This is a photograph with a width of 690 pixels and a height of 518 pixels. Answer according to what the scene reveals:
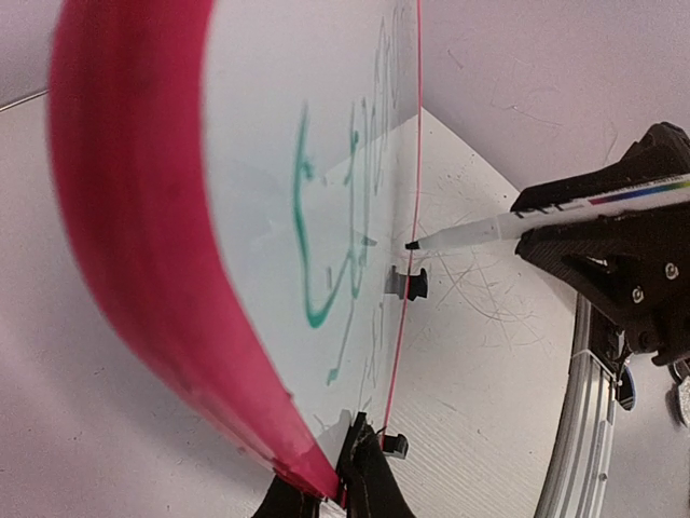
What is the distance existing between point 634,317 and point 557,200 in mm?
72

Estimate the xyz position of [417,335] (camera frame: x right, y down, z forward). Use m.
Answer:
(0.078, 0.079, 0.337)

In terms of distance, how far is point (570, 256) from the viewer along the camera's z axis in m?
0.117

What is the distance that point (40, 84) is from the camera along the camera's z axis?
32.5 centimetres

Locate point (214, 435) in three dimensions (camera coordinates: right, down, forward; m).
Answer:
(-0.082, 0.123, 0.218)

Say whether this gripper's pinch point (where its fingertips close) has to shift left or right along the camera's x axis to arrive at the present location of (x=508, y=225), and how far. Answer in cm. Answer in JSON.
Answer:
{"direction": "right", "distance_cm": 5.8}

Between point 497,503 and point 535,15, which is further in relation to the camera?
point 535,15

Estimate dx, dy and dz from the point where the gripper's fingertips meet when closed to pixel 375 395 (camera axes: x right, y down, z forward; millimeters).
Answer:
(32, 64, 188)

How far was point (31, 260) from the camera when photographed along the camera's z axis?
221 millimetres

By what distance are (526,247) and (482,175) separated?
20.65 inches

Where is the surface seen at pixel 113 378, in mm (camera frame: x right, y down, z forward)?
(-151, 86, 209)

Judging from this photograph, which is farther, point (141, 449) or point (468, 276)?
point (468, 276)

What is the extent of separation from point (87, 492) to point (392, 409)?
0.780 ft

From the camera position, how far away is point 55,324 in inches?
8.16

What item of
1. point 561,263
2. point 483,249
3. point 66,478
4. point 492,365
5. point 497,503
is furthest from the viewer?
point 483,249

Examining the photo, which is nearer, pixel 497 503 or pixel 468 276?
pixel 497 503

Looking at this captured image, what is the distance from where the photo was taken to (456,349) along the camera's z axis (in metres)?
0.347

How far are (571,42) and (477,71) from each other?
0.611 ft

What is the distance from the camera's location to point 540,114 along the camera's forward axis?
550mm

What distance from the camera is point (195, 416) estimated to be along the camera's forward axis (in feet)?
0.722

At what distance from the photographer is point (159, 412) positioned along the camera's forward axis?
211 millimetres

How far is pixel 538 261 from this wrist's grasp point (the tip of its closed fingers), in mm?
90

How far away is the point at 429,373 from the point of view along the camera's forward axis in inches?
12.46

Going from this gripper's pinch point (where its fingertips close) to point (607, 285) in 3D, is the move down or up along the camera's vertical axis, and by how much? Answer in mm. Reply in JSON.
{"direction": "up", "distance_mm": 38}

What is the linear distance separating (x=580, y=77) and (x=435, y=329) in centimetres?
50.3

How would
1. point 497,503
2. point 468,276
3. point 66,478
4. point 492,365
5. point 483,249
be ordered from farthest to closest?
point 483,249 > point 468,276 > point 492,365 > point 497,503 > point 66,478

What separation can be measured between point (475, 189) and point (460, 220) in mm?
103
